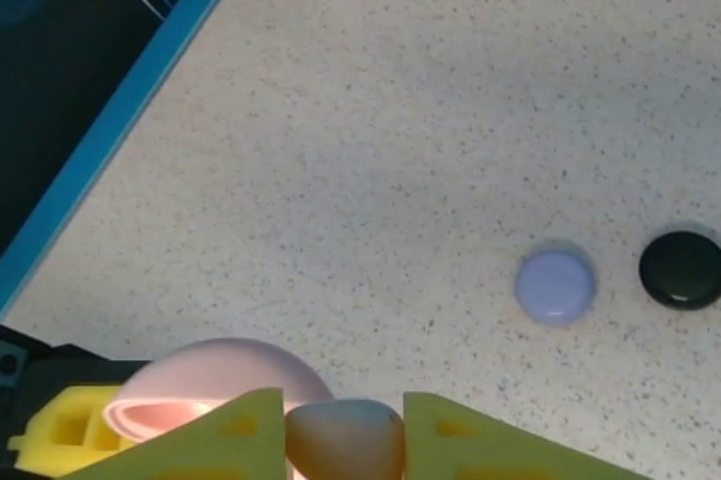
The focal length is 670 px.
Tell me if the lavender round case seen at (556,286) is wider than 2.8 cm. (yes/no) Yes
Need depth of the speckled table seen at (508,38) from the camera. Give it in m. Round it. ~0.55 m
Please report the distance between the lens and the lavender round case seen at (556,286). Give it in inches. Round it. ~17 in
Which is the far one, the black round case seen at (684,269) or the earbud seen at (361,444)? The black round case
